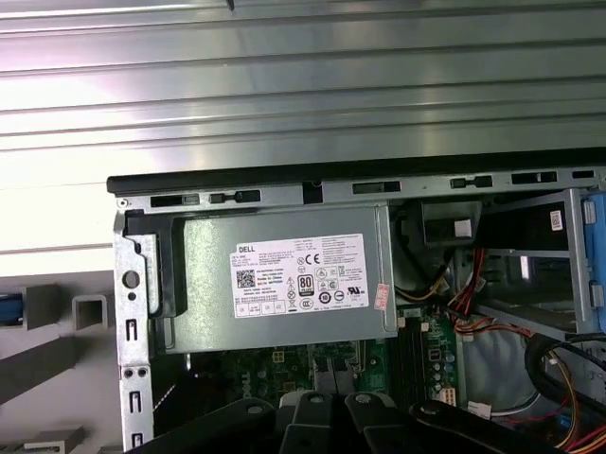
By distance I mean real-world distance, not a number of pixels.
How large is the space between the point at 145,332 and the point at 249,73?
0.285 m

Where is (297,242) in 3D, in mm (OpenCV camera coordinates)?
(-3, 6, 216)

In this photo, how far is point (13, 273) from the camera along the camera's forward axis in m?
0.368

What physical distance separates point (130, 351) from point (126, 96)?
0.935 ft

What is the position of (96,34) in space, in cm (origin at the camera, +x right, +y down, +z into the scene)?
(-21.2, -20.3, 37.9)

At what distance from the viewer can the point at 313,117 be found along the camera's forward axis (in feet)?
1.254

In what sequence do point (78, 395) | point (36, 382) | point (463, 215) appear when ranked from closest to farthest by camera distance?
point (463, 215) → point (36, 382) → point (78, 395)

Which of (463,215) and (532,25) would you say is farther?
(532,25)

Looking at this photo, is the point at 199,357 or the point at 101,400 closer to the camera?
the point at 199,357

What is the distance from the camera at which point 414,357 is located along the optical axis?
0.351 meters

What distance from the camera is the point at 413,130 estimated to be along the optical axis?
0.385 meters

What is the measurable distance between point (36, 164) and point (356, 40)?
35.0 cm

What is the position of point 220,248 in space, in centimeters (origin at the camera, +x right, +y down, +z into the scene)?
(-4.7, 0.9, 21.5)

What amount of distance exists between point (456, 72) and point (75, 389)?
0.499 m

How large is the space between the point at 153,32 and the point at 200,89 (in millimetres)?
77

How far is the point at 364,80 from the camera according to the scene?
0.385 m

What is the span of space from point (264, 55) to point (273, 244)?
254mm

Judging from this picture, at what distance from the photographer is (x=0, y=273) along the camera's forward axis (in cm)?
36.7

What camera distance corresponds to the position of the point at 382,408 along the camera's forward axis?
10.4cm

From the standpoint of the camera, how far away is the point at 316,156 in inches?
14.99

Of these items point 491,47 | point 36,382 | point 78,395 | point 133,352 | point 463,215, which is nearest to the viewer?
point 133,352

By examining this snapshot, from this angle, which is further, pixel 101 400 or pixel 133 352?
pixel 101 400

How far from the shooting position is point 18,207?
37.0cm
